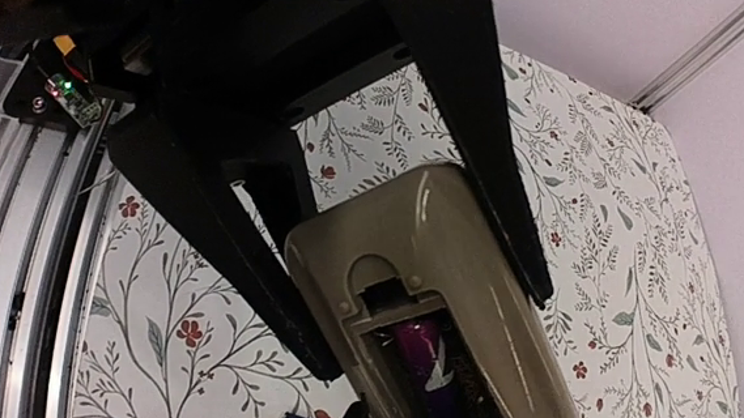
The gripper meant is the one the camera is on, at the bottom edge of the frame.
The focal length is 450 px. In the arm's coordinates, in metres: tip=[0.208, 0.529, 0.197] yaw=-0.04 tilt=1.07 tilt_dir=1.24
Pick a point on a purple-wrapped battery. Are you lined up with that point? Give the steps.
Purple-wrapped battery: pixel (421, 348)
Where the gripper would land, going straight down: (419, 416)
Offset right in the picture ≈ -0.006 m
Offset up in the picture ≈ 0.014 m
Picture right, in the arm's axes = (cos(yaw), sin(yaw)) = (cos(-0.04), sin(-0.04)) = (0.999, -0.040)
Picture up, in the arm's axes = (-sin(yaw), cos(yaw)) = (0.040, 0.999)
Move = offset right · picture right + offset up · picture up = -0.006 · (0.999, -0.040) + 0.014 · (0.040, 0.999) = (-0.005, 0.014) m
Goal = tip + move = (0.208, 0.529) + (-0.005, 0.014) = (0.203, 0.543) m
Length of the move = √((-0.005)² + 0.014²) = 0.015 m
Lined up (within 0.02 m)? 0.015 < 0.02, so yes
